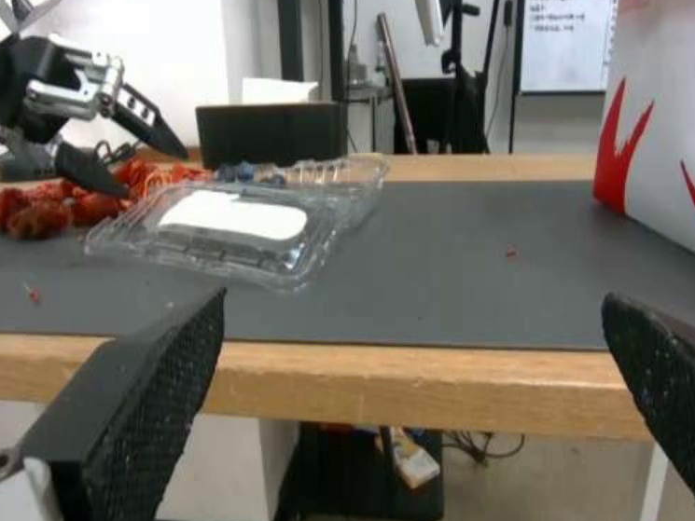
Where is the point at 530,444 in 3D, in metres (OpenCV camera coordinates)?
(0.589, 0.445, 1.402)

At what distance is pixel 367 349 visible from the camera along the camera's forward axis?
237 mm

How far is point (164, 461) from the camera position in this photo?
0.292ft

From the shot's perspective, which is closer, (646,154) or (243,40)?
(646,154)

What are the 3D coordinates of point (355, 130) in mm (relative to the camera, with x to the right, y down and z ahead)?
(38, -390, 1843)

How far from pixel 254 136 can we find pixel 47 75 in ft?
1.19

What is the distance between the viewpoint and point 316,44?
1.21 m

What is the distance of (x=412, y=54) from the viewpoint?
8.979 feet

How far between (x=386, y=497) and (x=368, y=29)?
2163 millimetres

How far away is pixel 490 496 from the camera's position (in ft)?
4.05

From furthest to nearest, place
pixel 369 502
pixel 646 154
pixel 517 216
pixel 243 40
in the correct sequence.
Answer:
pixel 369 502 > pixel 243 40 > pixel 517 216 > pixel 646 154

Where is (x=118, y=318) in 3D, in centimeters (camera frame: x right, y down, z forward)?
(-13.8, 2.7, 28.2)

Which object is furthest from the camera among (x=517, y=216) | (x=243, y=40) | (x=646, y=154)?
(x=243, y=40)

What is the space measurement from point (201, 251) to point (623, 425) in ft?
0.94

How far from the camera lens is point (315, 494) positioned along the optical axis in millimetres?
1203

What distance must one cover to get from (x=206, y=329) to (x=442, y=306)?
186mm

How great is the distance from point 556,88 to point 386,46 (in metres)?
0.97

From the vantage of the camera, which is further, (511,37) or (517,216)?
(511,37)

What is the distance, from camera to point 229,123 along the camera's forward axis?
728 mm

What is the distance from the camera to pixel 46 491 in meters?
0.06

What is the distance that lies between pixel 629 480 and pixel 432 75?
202.2 centimetres

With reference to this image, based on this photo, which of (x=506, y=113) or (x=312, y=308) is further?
(x=506, y=113)

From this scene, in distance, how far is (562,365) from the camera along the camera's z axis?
212mm
